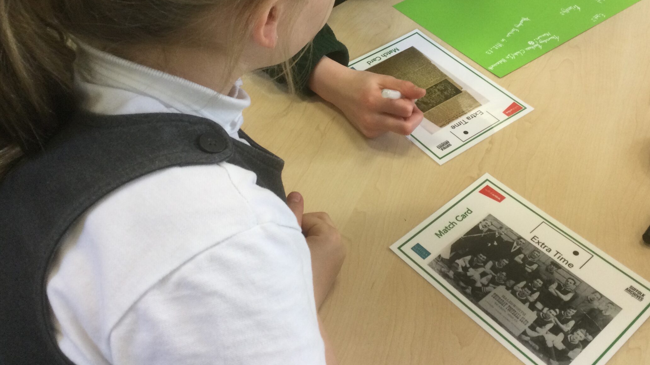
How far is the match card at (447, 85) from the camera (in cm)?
83.8
